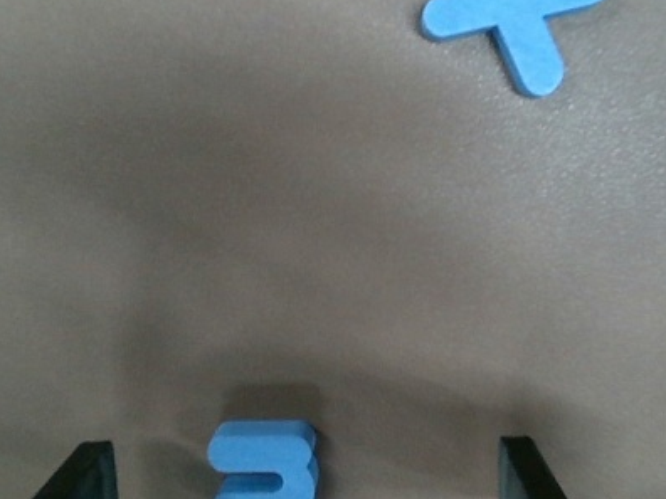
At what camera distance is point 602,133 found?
137 millimetres

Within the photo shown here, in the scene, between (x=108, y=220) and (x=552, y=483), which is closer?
(x=552, y=483)

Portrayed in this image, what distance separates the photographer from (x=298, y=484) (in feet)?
0.480

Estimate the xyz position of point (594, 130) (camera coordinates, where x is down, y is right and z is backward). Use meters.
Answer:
(-0.026, 0.056, -0.137)

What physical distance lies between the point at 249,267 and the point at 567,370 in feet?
0.248

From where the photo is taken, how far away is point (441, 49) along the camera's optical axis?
0.135 m

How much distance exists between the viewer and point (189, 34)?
138 millimetres

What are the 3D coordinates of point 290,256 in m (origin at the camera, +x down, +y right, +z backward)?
(0.001, -0.009, -0.146)

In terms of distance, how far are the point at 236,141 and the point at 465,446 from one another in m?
0.087

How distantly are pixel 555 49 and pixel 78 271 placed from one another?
0.115 meters

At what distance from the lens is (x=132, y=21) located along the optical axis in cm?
13.8

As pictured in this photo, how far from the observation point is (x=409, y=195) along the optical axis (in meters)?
0.142

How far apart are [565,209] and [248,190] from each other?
7.0cm

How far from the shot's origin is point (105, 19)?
0.452ft

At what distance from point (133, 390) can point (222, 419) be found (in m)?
0.022

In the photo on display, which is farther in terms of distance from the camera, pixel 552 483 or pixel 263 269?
pixel 263 269

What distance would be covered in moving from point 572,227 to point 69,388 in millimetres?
121

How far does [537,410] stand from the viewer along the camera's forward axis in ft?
0.493

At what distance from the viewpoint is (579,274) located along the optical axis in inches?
5.65

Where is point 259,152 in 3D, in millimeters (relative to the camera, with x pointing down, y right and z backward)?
(-21, -16, -142)
